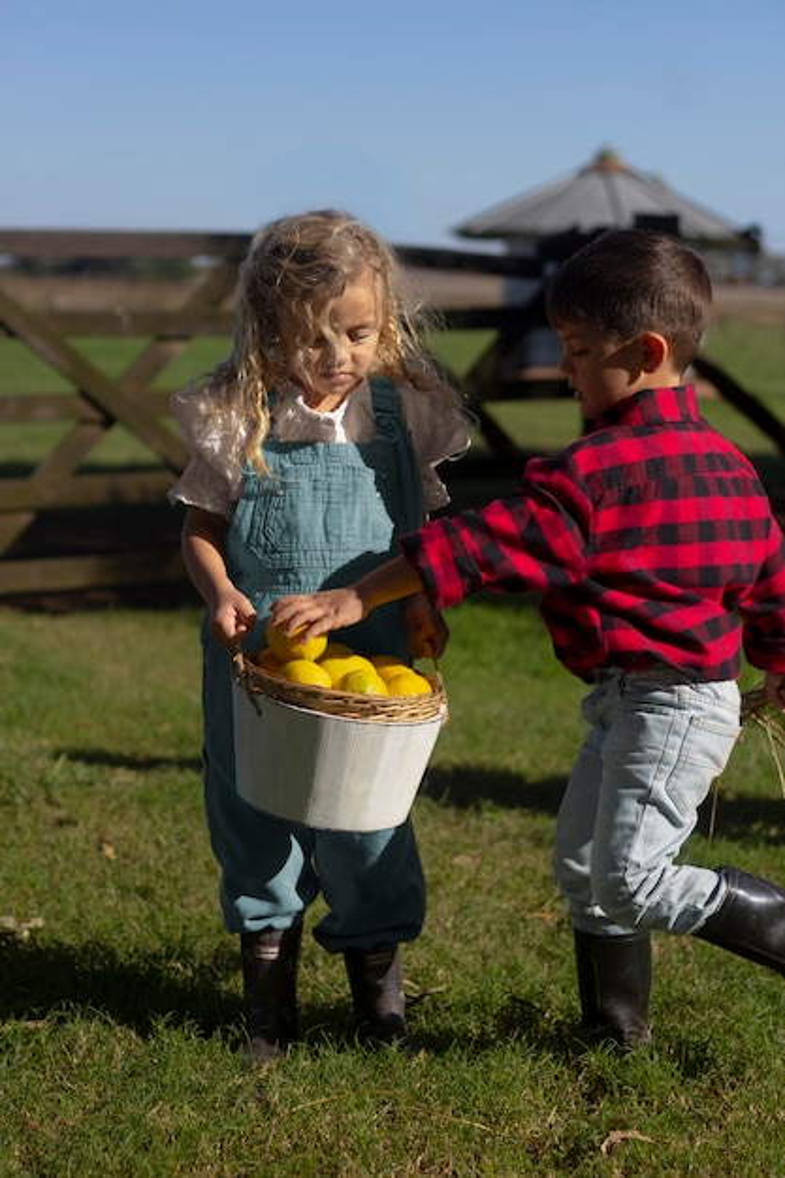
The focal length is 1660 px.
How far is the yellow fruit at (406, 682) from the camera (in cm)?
294.7
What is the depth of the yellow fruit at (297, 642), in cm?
291.4
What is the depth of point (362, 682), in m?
2.89
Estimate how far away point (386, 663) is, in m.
3.09
